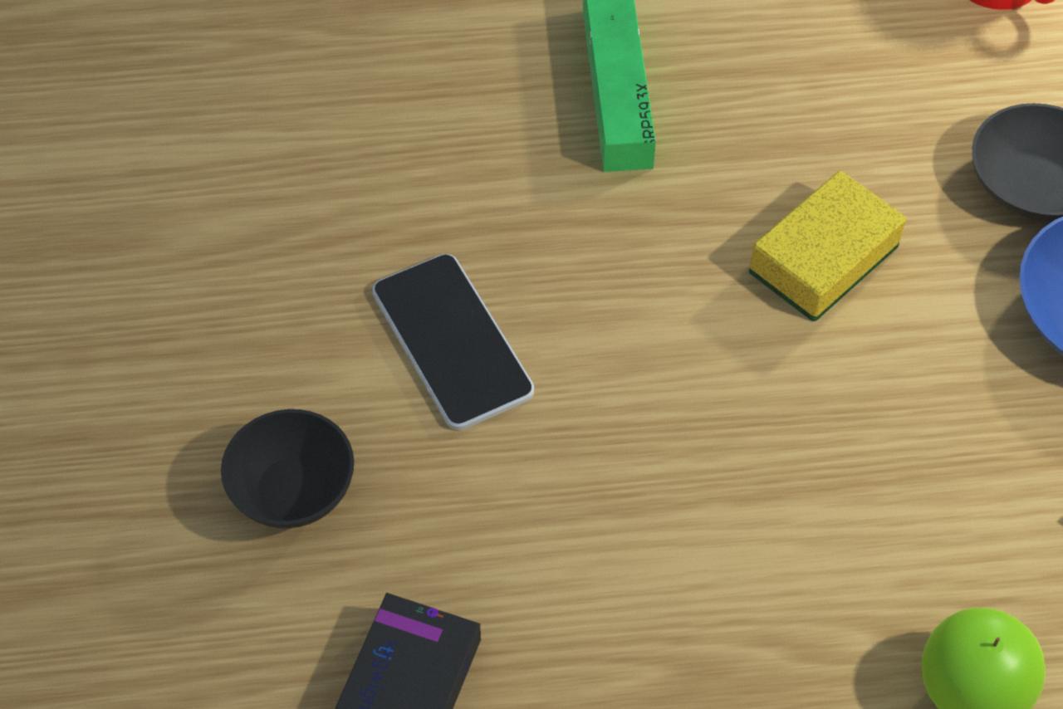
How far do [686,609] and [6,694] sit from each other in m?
0.49

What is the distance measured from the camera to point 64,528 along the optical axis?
4.469 feet

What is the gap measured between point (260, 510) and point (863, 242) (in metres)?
0.52

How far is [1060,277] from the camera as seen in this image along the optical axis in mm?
1480

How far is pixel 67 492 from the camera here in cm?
137.9

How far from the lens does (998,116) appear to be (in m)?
1.54

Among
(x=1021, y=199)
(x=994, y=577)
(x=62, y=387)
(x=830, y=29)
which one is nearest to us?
(x=994, y=577)

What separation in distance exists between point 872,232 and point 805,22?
0.27 meters

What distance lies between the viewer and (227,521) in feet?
4.48

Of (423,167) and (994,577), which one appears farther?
(423,167)

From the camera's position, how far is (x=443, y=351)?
143.9cm

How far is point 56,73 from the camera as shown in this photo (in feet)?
5.28

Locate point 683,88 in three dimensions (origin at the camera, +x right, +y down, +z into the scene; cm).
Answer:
(13.3, -23.4, 160.1)

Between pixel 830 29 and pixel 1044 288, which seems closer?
pixel 1044 288

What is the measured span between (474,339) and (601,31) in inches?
12.69

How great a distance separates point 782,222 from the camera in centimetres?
147.1

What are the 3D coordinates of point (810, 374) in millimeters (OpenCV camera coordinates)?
(220, 16, 1437)
